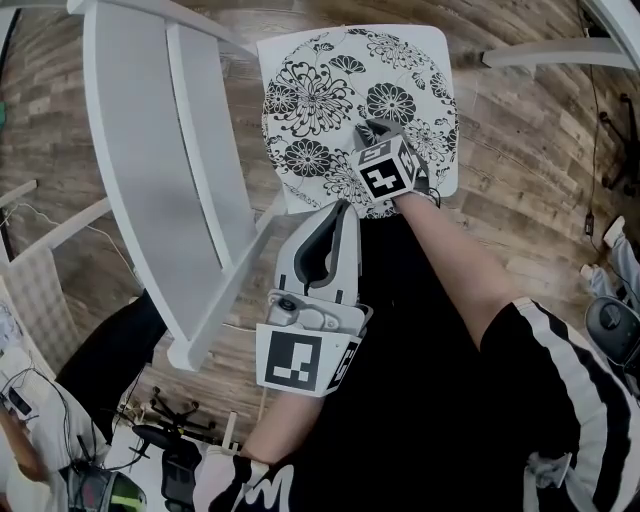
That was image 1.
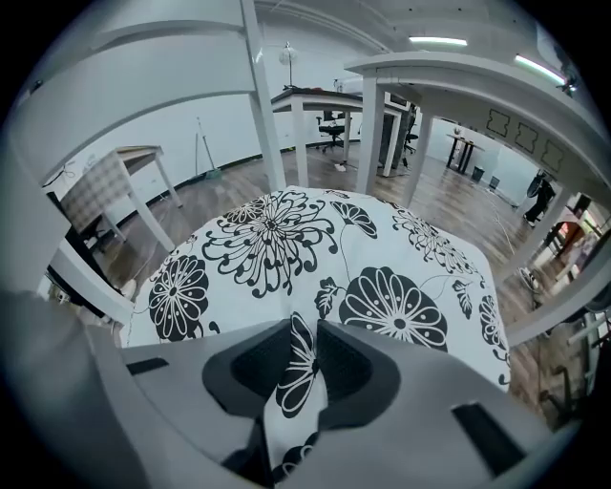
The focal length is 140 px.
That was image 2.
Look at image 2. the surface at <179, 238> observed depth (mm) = 913
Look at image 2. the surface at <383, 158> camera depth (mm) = 1638
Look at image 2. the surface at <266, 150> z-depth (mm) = 222
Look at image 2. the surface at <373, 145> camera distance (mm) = 374
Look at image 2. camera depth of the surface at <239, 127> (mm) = 1897
